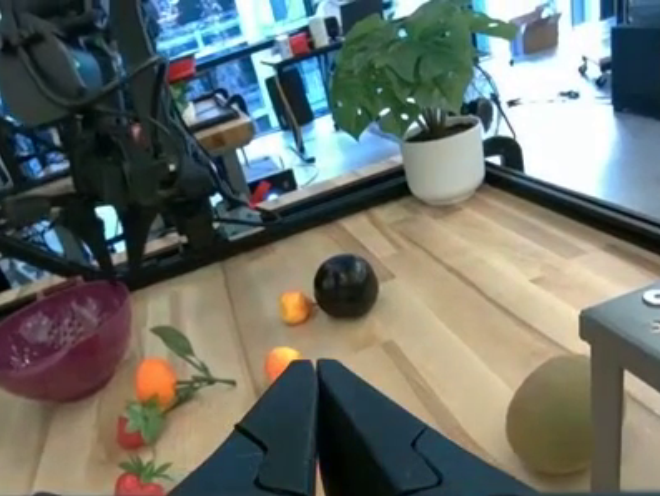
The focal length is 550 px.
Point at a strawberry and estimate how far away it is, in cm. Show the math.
Location: (140, 423)
Endpoints: (117, 426), (162, 426)
Size in pixels = 162 − 117 = 45 px
True size ≈ 3.5 cm
Depth = focal length × true size / size in pixels = 550 × 3.5 / 45 = 42.8 cm
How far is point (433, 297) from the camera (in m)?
0.487
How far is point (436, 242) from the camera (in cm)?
57.8
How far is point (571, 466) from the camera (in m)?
0.278
